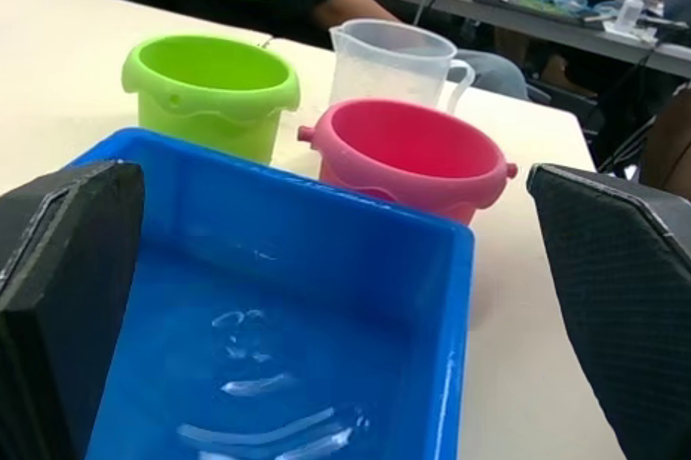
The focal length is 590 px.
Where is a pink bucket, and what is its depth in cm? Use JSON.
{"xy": [407, 153], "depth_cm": 39.6}
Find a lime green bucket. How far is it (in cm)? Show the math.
Pixel: (209, 92)
Opposite edges: (124, 64), (280, 111)
Size in pixels = sqrt((280 - 124)**2 + (111 - 64)**2) = 163 px
Actual size ~ 10.2 cm
Distance from the camera = focal length * actual size / size in pixels = 590 * 10.2 / 163 = 36.9 cm
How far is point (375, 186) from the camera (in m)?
0.302
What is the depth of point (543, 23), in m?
1.125
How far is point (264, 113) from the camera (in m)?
0.361
